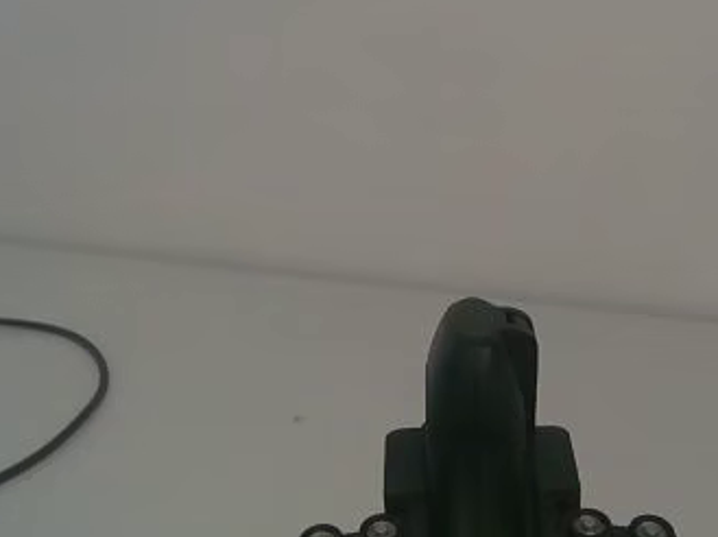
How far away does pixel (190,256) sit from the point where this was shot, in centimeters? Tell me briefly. Around 64.3 cm.
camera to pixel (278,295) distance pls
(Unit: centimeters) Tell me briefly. Depth: 54.5 cm.
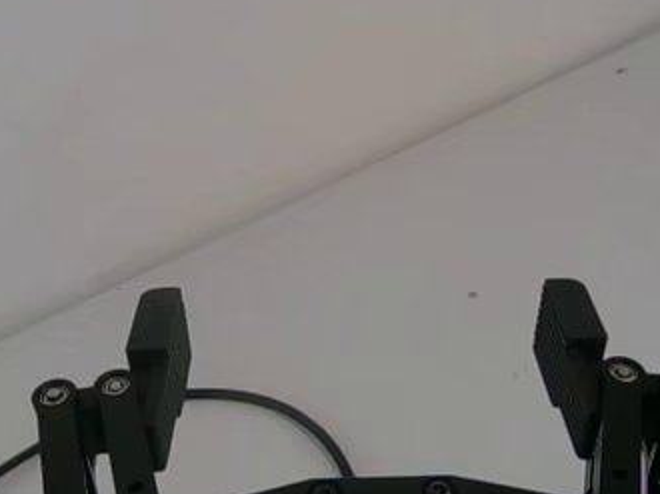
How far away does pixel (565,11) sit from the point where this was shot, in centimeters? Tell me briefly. Around 62.7 cm.
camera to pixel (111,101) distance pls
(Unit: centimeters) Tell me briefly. Depth: 44.2 cm.
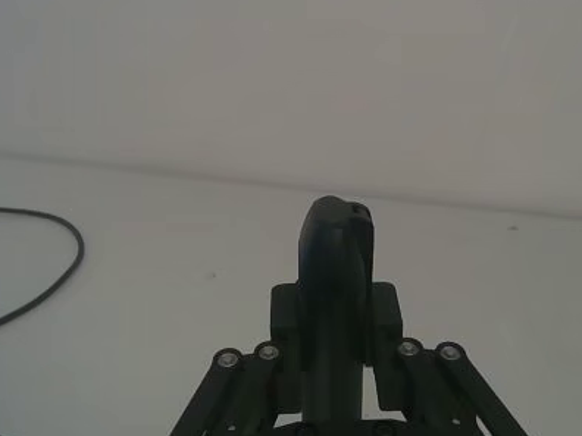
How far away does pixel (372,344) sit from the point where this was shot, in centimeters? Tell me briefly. Around 15.6 cm.
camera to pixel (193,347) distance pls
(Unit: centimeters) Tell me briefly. Depth: 38.6 cm.
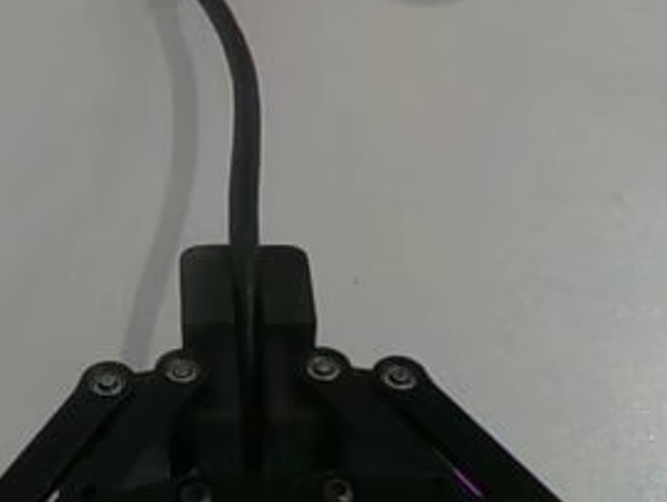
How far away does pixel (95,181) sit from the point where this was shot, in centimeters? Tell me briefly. Around 23.7 cm.
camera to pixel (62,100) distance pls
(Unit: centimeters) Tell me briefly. Depth: 24.8 cm.
